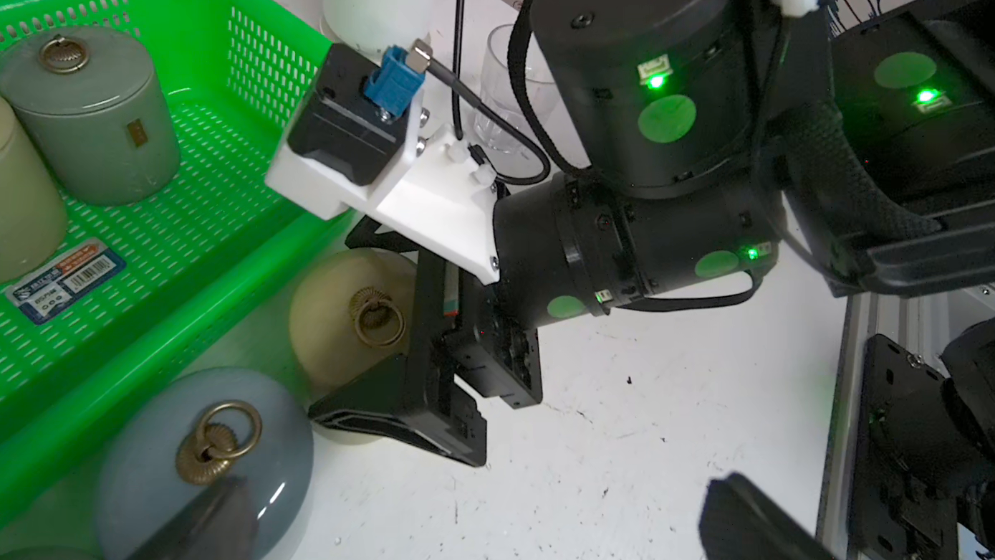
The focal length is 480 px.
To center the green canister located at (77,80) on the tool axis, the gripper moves 23.9cm left and 2.8cm up.
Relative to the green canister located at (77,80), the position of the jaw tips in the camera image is lower.
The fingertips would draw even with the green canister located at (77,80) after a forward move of 22.6cm.
